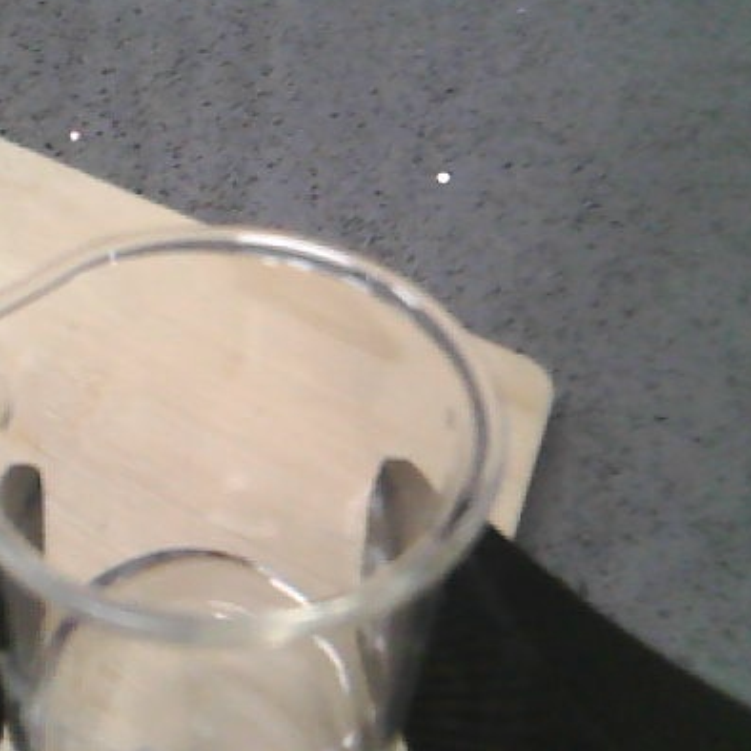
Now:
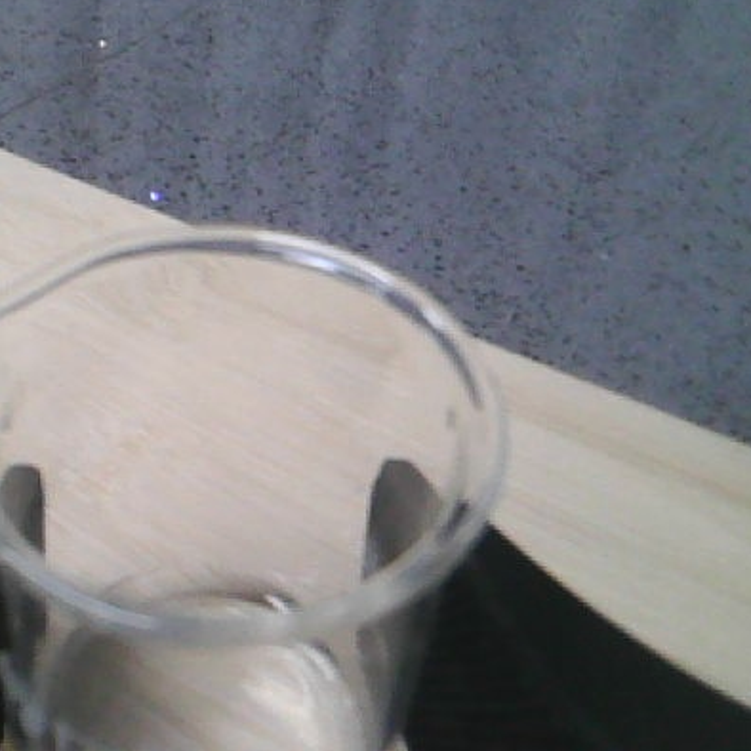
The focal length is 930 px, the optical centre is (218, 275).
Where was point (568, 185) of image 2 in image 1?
[420, 106]
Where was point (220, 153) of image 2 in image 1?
[127, 86]
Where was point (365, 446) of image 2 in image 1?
[259, 381]
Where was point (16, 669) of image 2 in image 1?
on the gripper
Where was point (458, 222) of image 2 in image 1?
[330, 149]
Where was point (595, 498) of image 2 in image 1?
[416, 404]
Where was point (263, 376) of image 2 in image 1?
[182, 318]
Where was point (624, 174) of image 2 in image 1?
[466, 92]
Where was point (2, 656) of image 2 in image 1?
on the gripper
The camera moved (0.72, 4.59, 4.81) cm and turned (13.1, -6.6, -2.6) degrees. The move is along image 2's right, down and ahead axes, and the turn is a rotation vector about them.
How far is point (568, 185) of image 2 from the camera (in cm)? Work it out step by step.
Same point in image 1: (420, 106)
Lens distortion: small
Corrected for the turn = (420, 106) rotated by (-13.1, 6.6, 2.6) degrees = (535, 331)
Parallax in y = 331 - 185 = 146 px
Pixels from centre = 331 - 275 = 56 px
Depth = (focal length · move down - pixels from centre · move ahead) / parallax = (930 · 4.59 - 56 · 4.81) / 146 = (4268.7 - 269.36) / 146 = 3999.34 / 146 = 27.4 cm
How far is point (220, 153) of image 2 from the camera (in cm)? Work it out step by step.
Same point in image 1: (127, 86)
Lens distortion: small
Corrected for the turn = (127, 86) rotated by (-13.1, 6.6, 2.6) degrees = (239, 300)
Parallax in y = 300 - 153 = 147 px
Pixels from centre = 300 - 275 = 25 px
Depth = (focal length · move down - pixels from centre · move ahead) / parallax = (930 · 4.59 - 25 · 4.81) / 147 = (4268.7 - 120.25) / 147 = 4148.45 / 147 = 28.2 cm
